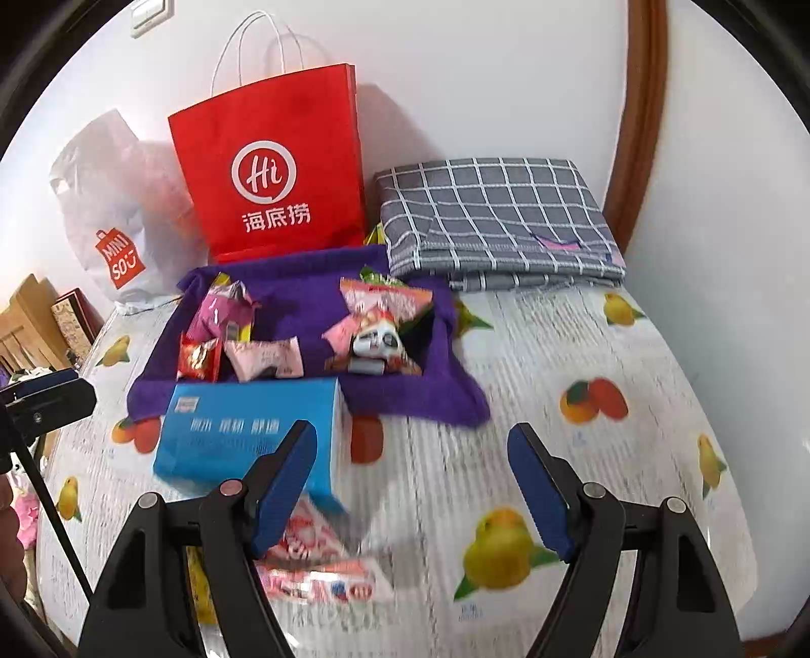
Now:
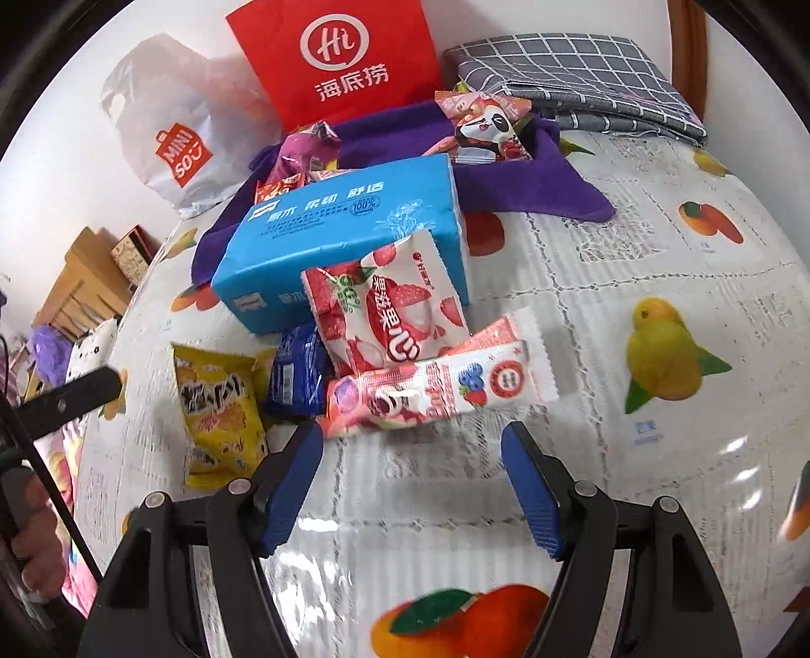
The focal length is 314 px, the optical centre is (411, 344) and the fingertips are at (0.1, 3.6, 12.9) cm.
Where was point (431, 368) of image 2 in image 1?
[313, 581]
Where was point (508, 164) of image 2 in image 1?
[394, 379]
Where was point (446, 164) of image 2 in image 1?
[333, 396]
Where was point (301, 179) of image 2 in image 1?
[218, 350]
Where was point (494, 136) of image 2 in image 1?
[383, 353]
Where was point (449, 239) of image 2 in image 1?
[325, 495]
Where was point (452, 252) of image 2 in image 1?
[327, 501]
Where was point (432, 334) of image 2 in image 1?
[316, 545]
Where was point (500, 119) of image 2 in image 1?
[391, 337]
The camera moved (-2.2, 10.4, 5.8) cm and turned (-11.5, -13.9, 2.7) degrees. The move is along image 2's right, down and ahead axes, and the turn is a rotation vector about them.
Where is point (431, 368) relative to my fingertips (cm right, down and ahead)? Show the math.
In image 1: (313, 581)
Lens distortion: too large to triangulate
Depth ≈ 12.4 cm
Right of the camera = (x − centre x) × depth / focal length = (431 − 411) × 12.4 / 314 = 0.8 cm
Down from the camera = (y − centre y) × depth / focal length = (368 − 344) × 12.4 / 314 = 0.9 cm
From the fingertips = (right, down, depth) − fingertips = (0.8, 0.9, 12.4) − (0.1, 3.6, 12.9) = (0.7, -2.7, -0.5) cm
Would the fingertips close on that exact spot? no
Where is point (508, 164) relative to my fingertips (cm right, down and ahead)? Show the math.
In image 1: (394, 379)
Lens distortion: too large to triangulate
Depth ≈ 18.6 cm
Right of the camera ≈ 6.8 cm
Down from the camera ≈ -12.6 cm
From the fingertips = (right, down, depth) − fingertips = (6.8, -12.6, 18.6) − (0.1, 3.6, 12.9) = (6.7, -16.2, 5.7) cm
Would the fingertips close on that exact spot? no
